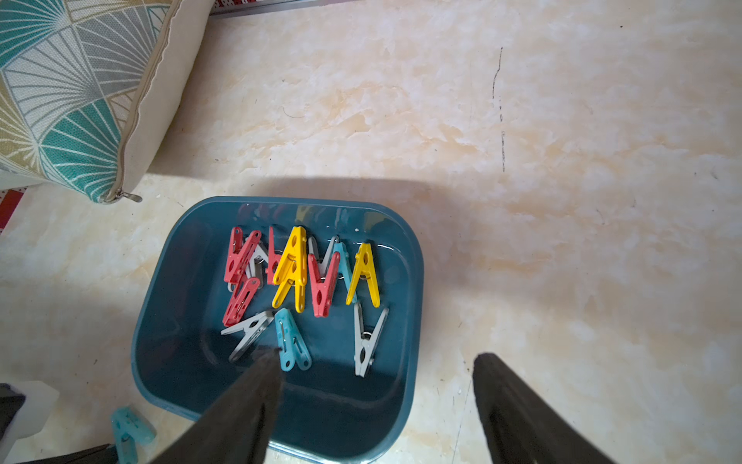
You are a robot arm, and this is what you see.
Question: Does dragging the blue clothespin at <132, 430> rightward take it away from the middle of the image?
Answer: No

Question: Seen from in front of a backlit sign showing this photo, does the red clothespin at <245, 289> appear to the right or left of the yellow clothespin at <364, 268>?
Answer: Left

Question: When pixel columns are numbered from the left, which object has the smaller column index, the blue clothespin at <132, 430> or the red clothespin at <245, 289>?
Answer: The blue clothespin

